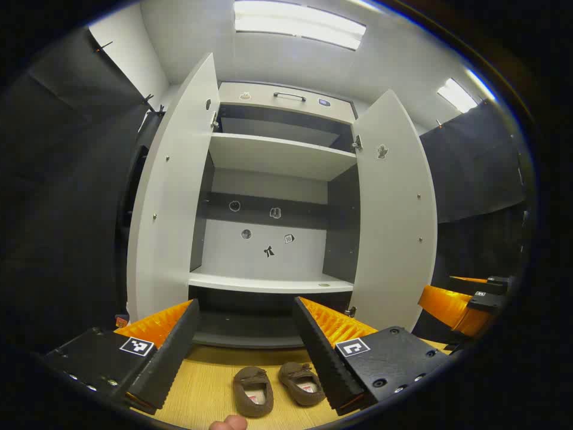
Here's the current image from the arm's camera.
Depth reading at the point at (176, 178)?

Looks like 10.3 inches.

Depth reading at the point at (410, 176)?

Looks like 13.3 inches.

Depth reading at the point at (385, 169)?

Looks like 16.9 inches.

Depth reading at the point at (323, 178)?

Looks like 29.9 inches.

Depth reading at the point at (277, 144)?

Looks like 20.8 inches.

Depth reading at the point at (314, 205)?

Looks like 30.1 inches.

